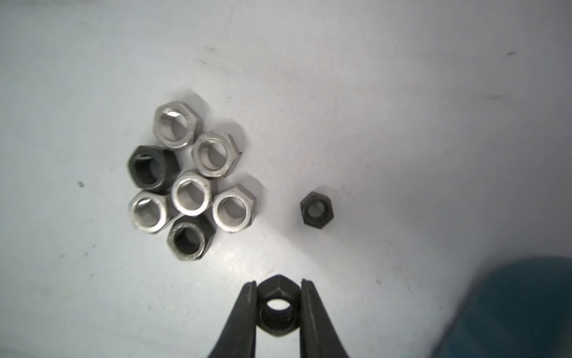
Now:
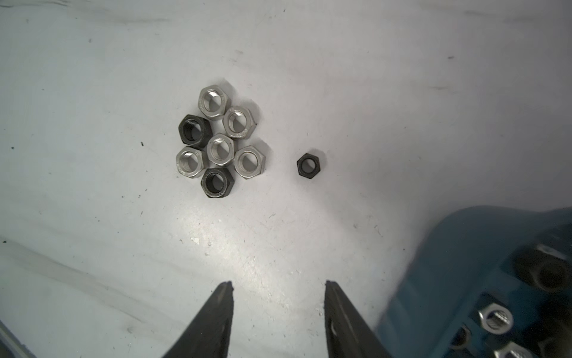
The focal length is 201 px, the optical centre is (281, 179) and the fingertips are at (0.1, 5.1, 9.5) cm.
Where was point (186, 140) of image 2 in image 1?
[140, 183]
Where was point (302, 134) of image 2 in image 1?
[306, 166]
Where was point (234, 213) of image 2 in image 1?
[217, 271]
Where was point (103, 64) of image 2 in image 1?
out of view
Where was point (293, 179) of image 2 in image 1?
[295, 225]
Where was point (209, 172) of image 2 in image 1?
[178, 227]
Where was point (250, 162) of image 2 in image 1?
[236, 206]
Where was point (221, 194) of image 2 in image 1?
[197, 255]
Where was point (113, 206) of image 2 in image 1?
[50, 268]
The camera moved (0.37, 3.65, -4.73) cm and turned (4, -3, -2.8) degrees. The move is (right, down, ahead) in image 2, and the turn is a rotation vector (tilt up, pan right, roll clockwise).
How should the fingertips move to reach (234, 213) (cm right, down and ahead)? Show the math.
Match in image 1: (217, 271)
Lens distortion: small
Without the rotation = (217, 271) rotated by (-4, 3, 2.8) degrees = (222, 284)
Shift in y = 284 - 213 = 71 px
Pixels from centre = 284 - 179 = 105 px
Depth = (focal length * move down - pixels from centre * move ahead) / shift = (201 * 3.65 - 105 * (-4.73)) / 71 = (733.65 - (-496.65)) / 71 = 1230.3 / 71 = 17.3 cm
Right of the camera: about -4.1 cm
Down from the camera: about 2.7 cm
From the fingertips = (right, down, depth) - fingertips = (-4.1, 2.7, 17.3) - (0.1, 5.1, 9.5) = (-4.2, -2.4, 7.8) cm
Between the fingers? no
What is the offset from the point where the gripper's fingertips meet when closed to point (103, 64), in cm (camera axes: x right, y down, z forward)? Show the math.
Match in image 1: out of view, so can't triangulate
Estimated depth: about 18.5 cm
Right of the camera: about -16.5 cm
Down from the camera: about -9.8 cm
From the fingertips = (right, down, depth) - fingertips = (-16.5, -9.8, 18.5) - (0.1, 5.1, 9.5) = (-16.6, -14.9, 9.0) cm
Between the fingers? no
